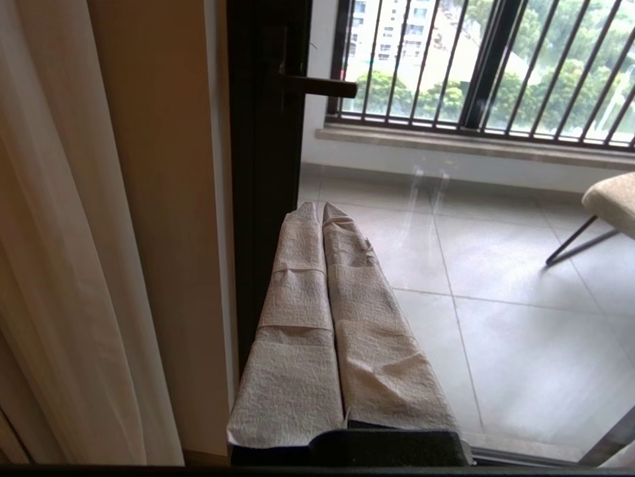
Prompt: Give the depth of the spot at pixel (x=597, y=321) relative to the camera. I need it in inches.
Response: 64.7 inches

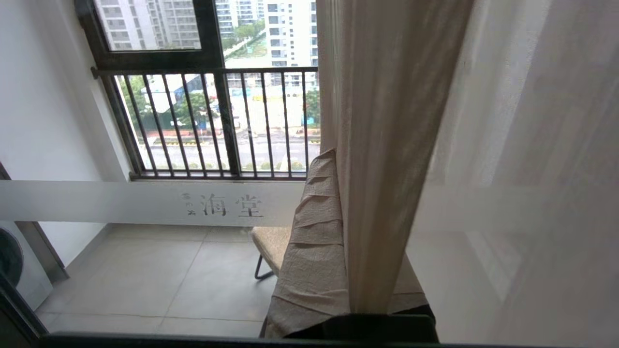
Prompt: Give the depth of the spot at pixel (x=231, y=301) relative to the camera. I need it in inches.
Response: 59.8 inches

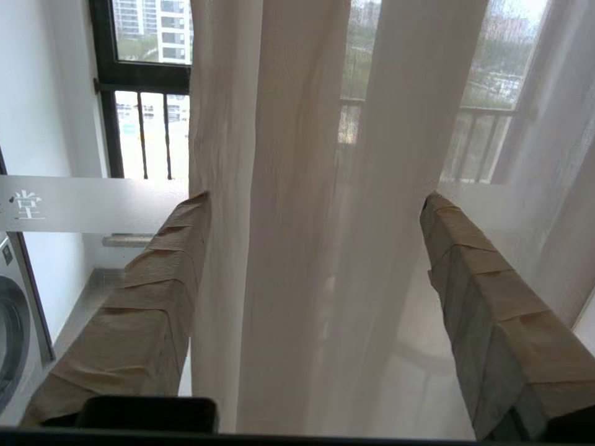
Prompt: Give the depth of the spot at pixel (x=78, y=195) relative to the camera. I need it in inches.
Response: 17.7 inches

